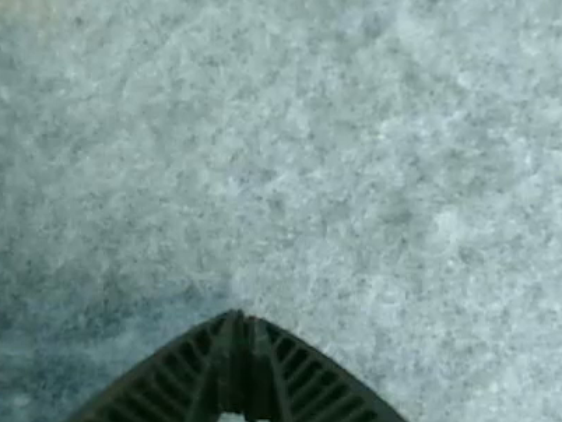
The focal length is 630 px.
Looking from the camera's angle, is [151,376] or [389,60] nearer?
[151,376]

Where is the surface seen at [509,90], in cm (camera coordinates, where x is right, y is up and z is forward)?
(5.1, 2.7, 14.0)

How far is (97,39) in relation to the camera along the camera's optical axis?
146mm

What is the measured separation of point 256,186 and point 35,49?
0.199ft

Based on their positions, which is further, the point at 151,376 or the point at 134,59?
the point at 134,59

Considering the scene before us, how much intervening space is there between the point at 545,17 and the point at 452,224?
52mm

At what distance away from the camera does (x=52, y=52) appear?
0.146m

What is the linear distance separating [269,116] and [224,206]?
23 mm

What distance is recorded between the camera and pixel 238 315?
12.4 cm

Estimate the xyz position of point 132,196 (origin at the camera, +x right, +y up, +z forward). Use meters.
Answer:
(-0.033, 0.003, 0.141)

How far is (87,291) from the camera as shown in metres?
0.139

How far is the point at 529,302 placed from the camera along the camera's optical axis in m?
0.134

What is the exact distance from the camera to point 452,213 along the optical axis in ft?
0.451

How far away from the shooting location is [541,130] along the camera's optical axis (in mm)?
139

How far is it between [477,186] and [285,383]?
64mm

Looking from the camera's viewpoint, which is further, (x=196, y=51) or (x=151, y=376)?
(x=196, y=51)

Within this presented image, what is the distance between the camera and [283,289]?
0.450 feet

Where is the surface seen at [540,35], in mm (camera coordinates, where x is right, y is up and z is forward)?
(58, 39, 142)

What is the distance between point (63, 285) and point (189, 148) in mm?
41

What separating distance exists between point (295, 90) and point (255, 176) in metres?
0.022

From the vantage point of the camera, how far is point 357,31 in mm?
144
